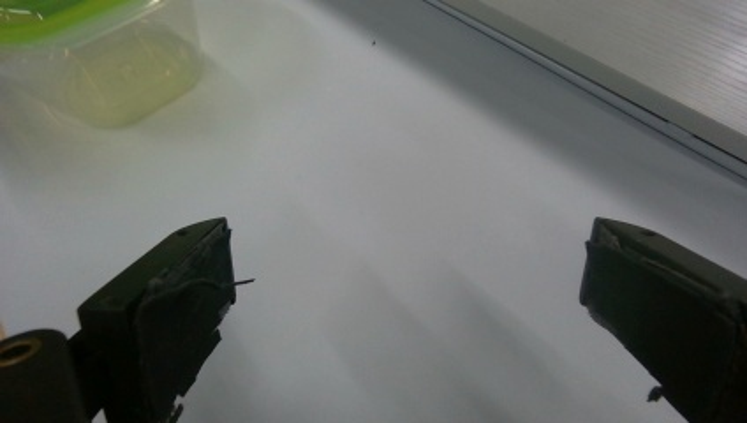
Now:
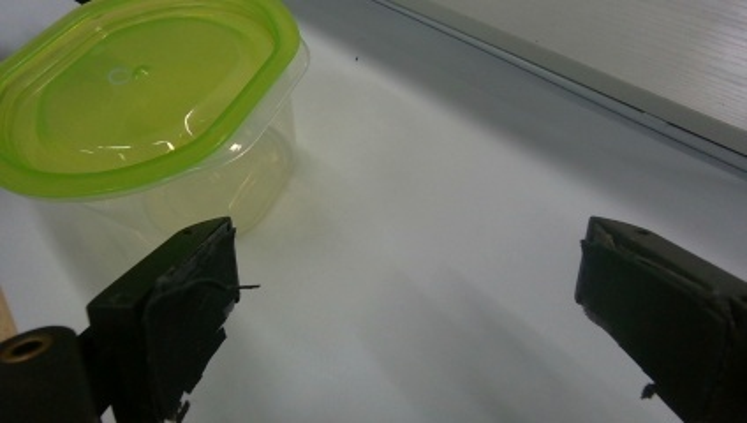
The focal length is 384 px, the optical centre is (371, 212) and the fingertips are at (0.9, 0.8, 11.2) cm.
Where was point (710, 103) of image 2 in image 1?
[738, 118]
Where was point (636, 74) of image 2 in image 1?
[664, 83]
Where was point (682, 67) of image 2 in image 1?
[709, 79]
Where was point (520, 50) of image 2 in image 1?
[543, 46]
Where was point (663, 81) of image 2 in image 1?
[691, 92]
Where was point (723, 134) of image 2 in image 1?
[744, 149]
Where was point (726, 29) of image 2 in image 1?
out of view
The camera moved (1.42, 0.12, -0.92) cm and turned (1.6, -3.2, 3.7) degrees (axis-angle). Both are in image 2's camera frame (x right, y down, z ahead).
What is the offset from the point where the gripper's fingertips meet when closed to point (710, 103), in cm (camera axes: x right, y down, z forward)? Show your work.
In image 1: (738, 118)
Lens distortion: small
With the camera's turn undone = (738, 118) rotated by (-1.6, 3.2, -3.7) degrees = (771, 99)
Disparity in x = 771 - 710 = 61 px
Pixels from centre = 771 - 371 = 400 px
Depth = (focal length * move right - pixels from centre * move ahead) / disparity = (384 * 1.42 - 400 * (-0.92)) / 61 = (545.28 - (-368)) / 61 = 913.28 / 61 = 15.0 cm
Right of the camera ≈ 13.4 cm
Down from the camera ≈ -4.3 cm
Offset = (right, down, depth) - fingertips = (13.4, -4.3, 15.0) - (0.9, 0.8, 11.2) = (12.5, -5.1, 3.8) cm
Would closing now pinch that exact spot? no
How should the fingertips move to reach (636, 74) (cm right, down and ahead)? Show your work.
In image 1: (664, 83)
Lens distortion: small
With the camera's turn undone = (664, 83) rotated by (-1.6, 3.2, -3.7) degrees = (687, 69)
Disparity in x = 687 - 636 = 51 px
Pixels from centre = 687 - 371 = 316 px
Depth = (focal length * move right - pixels from centre * move ahead) / disparity = (384 * 1.42 - 316 * (-0.92)) / 51 = (545.28 - (-290.72)) / 51 = 836 / 51 = 16.4 cm
Right of the camera ≈ 11.5 cm
Down from the camera ≈ -6.0 cm
Offset = (right, down, depth) - fingertips = (11.5, -6.0, 16.4) - (0.9, 0.8, 11.2) = (10.6, -6.8, 5.2) cm
Would closing now pinch that exact spot? no
